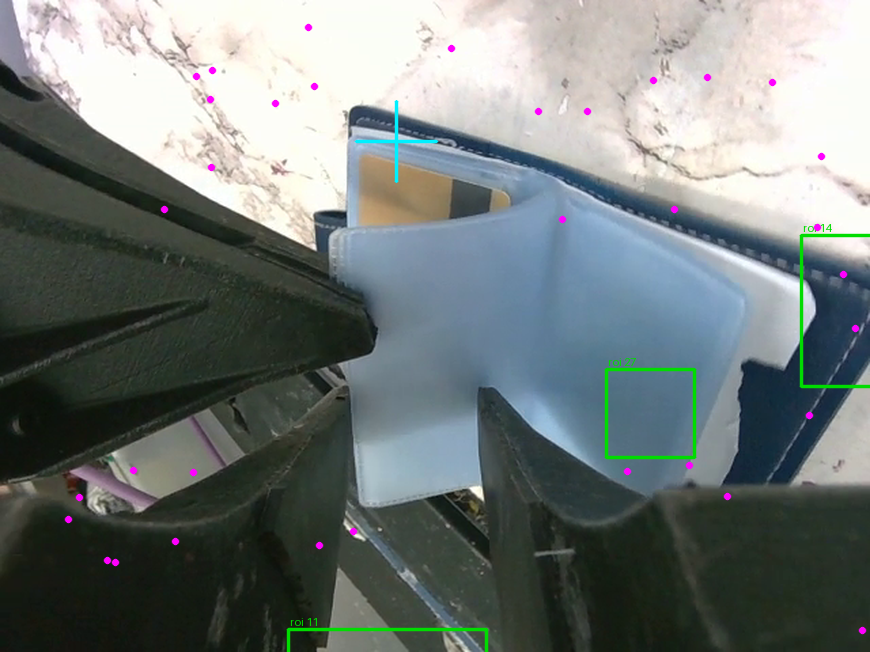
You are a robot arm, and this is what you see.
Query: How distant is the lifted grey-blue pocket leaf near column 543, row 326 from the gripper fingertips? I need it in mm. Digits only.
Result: 40
